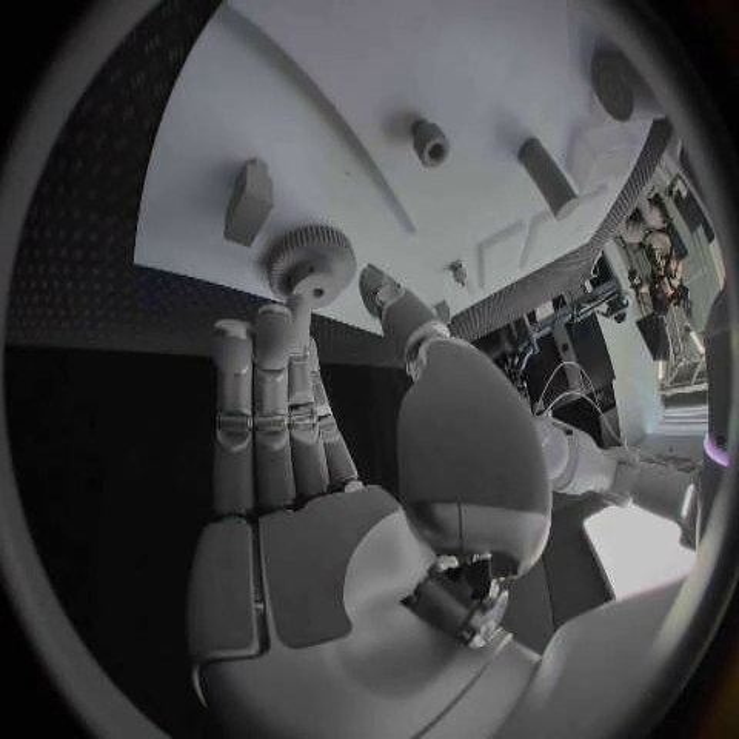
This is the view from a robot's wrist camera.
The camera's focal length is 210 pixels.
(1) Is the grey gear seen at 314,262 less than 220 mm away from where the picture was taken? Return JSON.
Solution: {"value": true}
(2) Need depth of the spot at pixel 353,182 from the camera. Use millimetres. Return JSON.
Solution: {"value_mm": 91}
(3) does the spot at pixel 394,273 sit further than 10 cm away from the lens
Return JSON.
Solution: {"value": true}
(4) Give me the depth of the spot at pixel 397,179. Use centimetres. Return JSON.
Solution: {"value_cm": 8.3}
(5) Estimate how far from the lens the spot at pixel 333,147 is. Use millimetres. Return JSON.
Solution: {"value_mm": 71}
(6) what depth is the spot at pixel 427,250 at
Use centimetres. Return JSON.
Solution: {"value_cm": 16.3}
